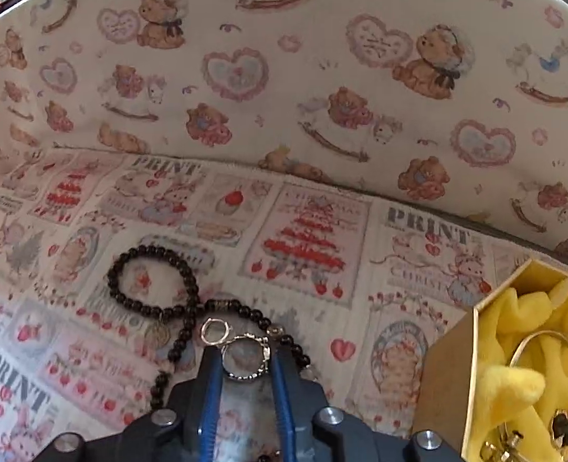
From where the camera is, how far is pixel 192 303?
13.5 cm

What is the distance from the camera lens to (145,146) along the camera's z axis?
0.682 ft

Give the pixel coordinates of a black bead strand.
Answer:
(164, 285)

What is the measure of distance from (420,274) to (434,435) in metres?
0.094

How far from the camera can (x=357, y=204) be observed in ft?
0.592

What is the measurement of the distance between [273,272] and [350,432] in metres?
0.089

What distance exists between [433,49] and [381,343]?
129 millimetres

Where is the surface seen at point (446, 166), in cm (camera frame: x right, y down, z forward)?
(8.8, -3.7, 15.7)

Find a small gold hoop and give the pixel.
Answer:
(214, 330)

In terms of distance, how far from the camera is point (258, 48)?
13.7 centimetres

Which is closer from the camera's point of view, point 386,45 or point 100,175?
point 386,45

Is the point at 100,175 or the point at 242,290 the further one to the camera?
the point at 100,175

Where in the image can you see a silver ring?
(245,361)

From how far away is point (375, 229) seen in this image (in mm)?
168

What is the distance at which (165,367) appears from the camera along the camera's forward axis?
0.389ft

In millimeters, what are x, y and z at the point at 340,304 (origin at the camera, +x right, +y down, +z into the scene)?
(25, 32, 138)

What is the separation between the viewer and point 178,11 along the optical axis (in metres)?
0.125

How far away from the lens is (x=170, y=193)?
0.613 ft

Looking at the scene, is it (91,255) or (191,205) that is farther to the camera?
(191,205)

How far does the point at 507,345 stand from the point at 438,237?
0.075 m
